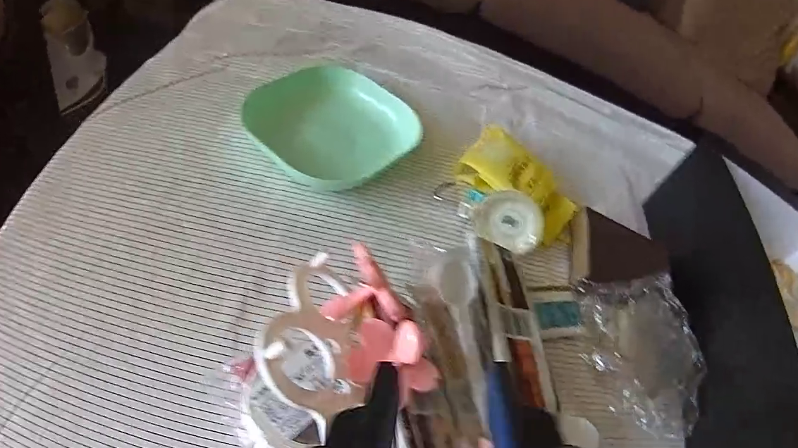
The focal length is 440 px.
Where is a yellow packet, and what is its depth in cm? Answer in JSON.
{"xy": [497, 164], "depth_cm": 33.6}
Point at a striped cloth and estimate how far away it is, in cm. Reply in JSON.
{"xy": [140, 263], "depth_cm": 22.2}
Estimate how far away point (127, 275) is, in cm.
21.4
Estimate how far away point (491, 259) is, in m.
0.288
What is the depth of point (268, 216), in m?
0.273
